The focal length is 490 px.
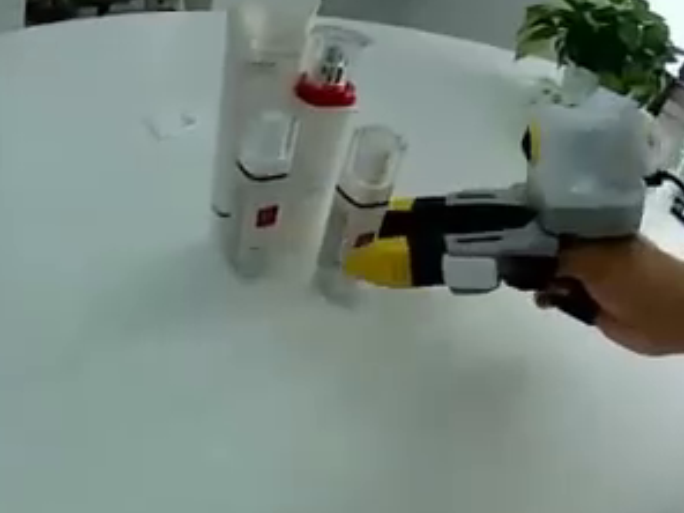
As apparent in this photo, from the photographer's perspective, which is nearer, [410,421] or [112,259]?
[410,421]

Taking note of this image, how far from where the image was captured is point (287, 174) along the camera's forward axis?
0.301 m

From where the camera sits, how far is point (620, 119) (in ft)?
0.739

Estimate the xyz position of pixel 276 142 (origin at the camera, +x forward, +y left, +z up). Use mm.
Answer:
(289, 40, 69)

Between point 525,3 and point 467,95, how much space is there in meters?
1.957

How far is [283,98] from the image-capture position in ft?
0.982

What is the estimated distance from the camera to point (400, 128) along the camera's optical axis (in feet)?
2.046

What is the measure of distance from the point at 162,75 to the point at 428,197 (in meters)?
0.459

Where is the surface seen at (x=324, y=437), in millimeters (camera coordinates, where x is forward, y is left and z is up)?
(252, 11, -97)

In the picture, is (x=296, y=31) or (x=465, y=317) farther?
(x=465, y=317)

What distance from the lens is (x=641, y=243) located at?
0.847 ft

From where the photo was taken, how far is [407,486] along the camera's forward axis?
0.238m

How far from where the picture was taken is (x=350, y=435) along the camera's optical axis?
257 mm

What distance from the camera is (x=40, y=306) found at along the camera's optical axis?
0.893ft

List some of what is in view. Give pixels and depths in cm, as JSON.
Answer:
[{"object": "potted plant", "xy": [601, 33], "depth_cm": 82.4}, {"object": "big round white table", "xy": [56, 336], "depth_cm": 25.8}]

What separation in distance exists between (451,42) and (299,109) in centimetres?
114.1

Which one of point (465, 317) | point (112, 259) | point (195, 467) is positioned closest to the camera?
point (195, 467)

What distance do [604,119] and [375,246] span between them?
0.155 m
